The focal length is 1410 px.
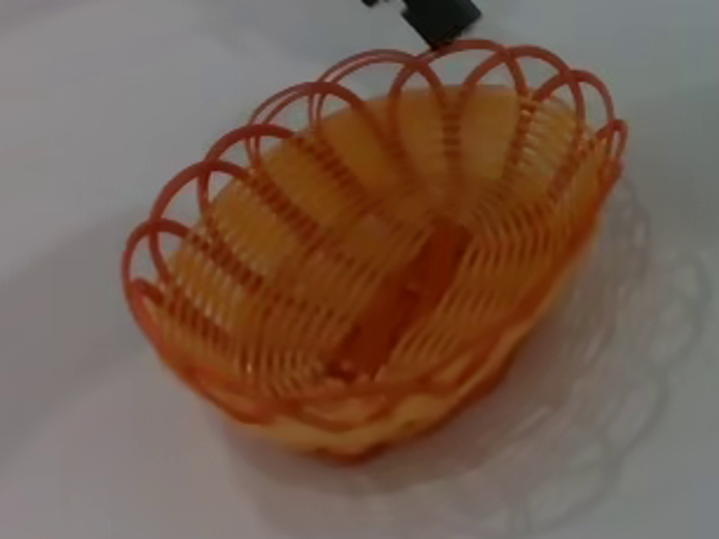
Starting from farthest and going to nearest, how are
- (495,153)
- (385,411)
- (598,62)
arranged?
(598,62) > (495,153) > (385,411)

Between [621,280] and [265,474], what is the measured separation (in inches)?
5.12

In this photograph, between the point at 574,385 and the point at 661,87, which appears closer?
the point at 574,385

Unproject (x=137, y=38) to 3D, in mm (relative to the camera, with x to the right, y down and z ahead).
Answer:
(-98, -103, 645)

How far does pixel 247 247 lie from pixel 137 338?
4.5cm

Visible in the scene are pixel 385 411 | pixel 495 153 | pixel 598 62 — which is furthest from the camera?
pixel 598 62

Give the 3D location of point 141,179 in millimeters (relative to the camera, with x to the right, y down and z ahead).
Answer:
(-80, -34, 541)

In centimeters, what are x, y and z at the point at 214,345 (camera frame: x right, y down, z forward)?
(-4.2, 2.2, 42.1)

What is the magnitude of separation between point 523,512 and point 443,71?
246 mm

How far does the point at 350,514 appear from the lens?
14.98 inches

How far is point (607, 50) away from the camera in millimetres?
577

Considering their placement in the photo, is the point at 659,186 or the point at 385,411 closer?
the point at 385,411

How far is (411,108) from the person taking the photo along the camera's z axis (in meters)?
0.47

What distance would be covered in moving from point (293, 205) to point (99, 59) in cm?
20.6

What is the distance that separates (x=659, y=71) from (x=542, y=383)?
7.64 inches

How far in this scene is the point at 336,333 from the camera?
0.43m

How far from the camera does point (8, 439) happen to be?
428mm

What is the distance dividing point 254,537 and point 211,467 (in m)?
0.03

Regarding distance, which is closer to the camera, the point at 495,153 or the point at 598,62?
the point at 495,153

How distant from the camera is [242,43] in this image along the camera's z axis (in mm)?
628

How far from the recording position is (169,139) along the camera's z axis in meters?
0.56

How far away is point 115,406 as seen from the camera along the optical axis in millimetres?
432

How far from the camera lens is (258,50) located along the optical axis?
2.033 feet
